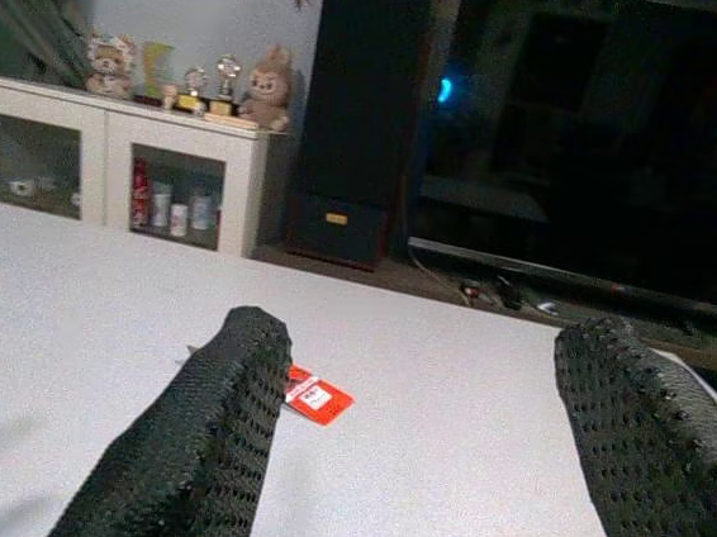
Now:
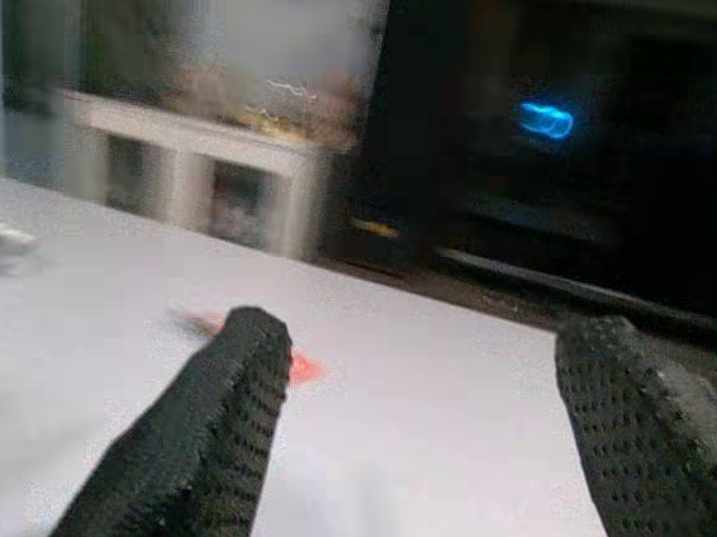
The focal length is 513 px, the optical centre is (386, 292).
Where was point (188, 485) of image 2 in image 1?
on the gripper
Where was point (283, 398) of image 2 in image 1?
on the gripper
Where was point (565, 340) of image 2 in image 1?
on the gripper
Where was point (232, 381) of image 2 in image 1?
on the gripper
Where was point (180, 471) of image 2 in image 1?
on the gripper
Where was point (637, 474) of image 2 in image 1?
on the gripper
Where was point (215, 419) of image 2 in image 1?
on the gripper
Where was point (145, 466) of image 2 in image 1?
on the gripper
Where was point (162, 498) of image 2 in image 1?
on the gripper
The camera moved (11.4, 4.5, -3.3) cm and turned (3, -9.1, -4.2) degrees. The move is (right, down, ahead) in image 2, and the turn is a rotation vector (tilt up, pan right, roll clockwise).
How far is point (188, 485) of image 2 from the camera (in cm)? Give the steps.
In image 1: it moves with the camera, so can't triangulate
Depth ≈ 5.6 cm
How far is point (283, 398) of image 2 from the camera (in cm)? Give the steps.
In image 1: it moves with the camera, so can't triangulate
Depth ≈ 9.7 cm
